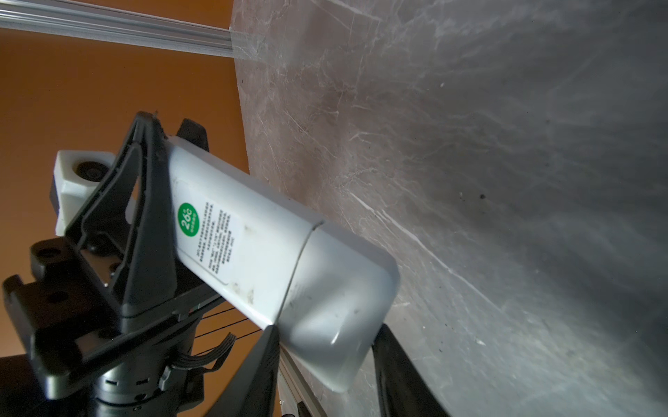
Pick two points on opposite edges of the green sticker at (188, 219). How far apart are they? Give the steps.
Real size ~ 1.5 cm
Edge pixels: (188, 203), (188, 236)
Apparent size = 236 - 203 = 33 px
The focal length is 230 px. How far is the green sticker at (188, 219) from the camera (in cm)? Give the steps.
Depth = focal length * real size / apparent size = 230 * 1.5 / 33 = 10.5 cm
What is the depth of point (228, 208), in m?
0.097
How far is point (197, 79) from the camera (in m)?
0.570
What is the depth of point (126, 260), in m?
0.103
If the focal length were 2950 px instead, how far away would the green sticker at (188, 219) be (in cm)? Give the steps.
Depth = focal length * real size / apparent size = 2950 * 1.5 / 33 = 134.1 cm
